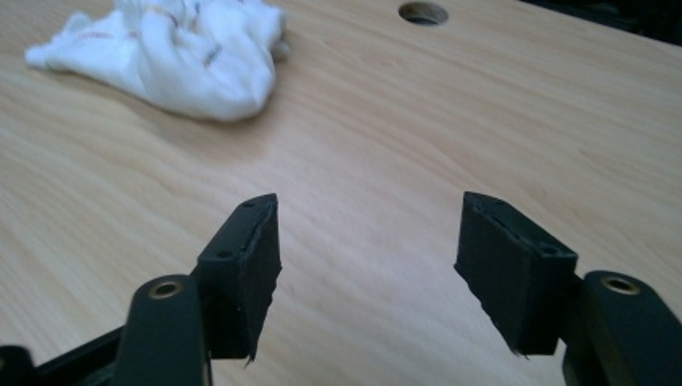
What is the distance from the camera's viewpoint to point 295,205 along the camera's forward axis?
205mm

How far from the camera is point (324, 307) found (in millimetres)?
171

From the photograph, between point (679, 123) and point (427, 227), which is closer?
point (427, 227)

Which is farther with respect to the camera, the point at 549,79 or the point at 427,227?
the point at 549,79

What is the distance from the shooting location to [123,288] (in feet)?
0.568

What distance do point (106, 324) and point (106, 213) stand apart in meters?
0.066

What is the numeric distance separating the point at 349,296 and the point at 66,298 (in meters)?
0.138

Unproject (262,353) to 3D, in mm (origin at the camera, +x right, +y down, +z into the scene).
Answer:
(-35, 73, 158)

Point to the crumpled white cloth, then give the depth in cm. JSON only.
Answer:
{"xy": [172, 53], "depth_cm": 21.9}

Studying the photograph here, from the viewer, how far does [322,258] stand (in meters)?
0.186

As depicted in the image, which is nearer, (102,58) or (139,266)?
(139,266)

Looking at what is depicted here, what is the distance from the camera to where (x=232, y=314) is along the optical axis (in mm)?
70

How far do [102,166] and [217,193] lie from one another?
7.9 centimetres

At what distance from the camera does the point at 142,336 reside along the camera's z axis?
0.054m

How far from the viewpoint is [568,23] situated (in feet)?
1.119

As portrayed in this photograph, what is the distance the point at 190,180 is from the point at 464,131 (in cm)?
18.5

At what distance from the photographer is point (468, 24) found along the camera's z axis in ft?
1.092

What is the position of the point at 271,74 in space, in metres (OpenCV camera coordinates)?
(-0.049, -0.083, 0.246)
